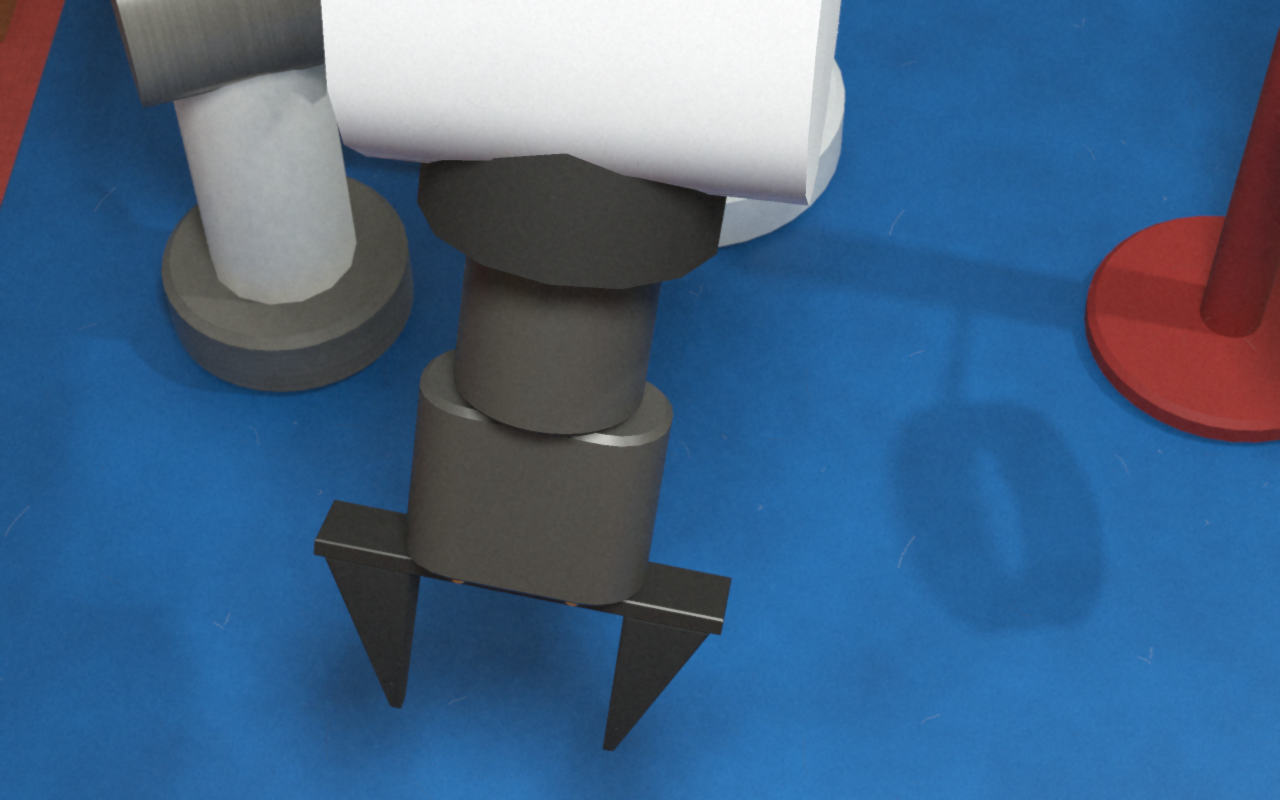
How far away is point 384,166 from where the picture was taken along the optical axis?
1.03m

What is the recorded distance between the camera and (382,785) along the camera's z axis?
0.83 m

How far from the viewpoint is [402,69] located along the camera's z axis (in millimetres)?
535

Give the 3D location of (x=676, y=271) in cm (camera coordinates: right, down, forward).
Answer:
(0.9, -3.3, 58.0)

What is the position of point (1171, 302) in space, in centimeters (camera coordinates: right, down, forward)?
(22.7, -4.2, 95.4)

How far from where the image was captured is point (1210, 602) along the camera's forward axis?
876 mm

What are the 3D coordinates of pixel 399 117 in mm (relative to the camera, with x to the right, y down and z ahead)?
(-59, -69, 548)

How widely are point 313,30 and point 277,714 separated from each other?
0.843ft

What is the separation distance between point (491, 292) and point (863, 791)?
1.025 ft

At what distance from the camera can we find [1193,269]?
3.168 feet

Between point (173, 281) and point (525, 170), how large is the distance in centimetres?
41.8

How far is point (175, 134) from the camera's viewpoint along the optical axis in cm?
104.4

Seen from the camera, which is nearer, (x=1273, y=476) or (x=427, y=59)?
(x=427, y=59)

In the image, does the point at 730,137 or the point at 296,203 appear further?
the point at 296,203

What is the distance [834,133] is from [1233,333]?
0.19 meters

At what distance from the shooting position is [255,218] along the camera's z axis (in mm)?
891

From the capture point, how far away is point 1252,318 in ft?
3.06

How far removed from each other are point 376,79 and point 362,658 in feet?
1.23

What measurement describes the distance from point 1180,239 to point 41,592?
503 millimetres

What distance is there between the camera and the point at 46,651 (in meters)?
0.87

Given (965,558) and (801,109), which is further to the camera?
(965,558)
